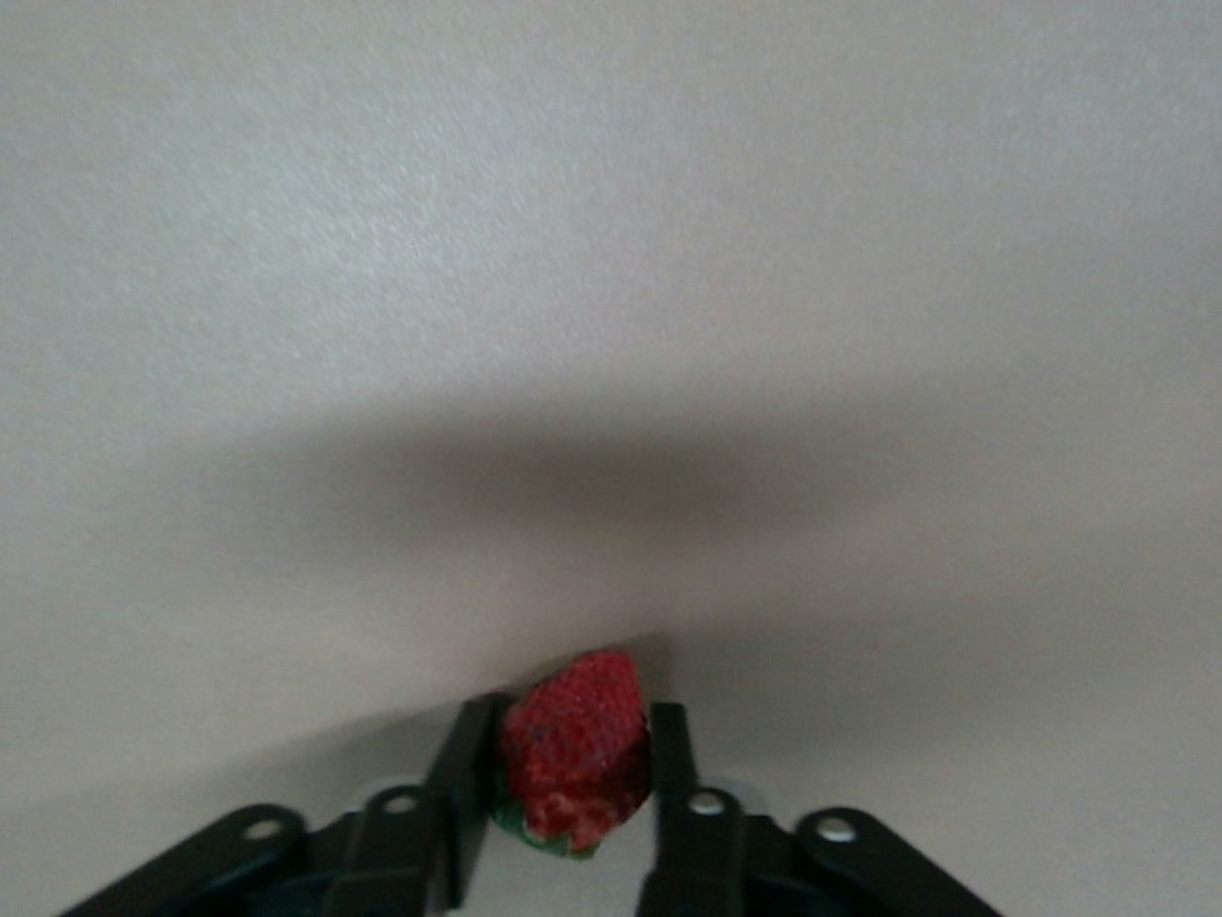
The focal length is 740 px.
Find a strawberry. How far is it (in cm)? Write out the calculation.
Position in the image: (575, 736)
Endpoints: (569, 854), (579, 658)
Apparent size = sqrt((579 - 569)^2 + (854 - 658)^2) = 196 px
Physical size ≈ 3.6 cm
Distance from the camera = focal length * physical size / apparent size = 740 * 3.6 / 196 = 13.6 cm
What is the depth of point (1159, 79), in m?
0.148
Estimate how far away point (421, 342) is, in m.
0.139
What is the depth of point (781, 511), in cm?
15.4
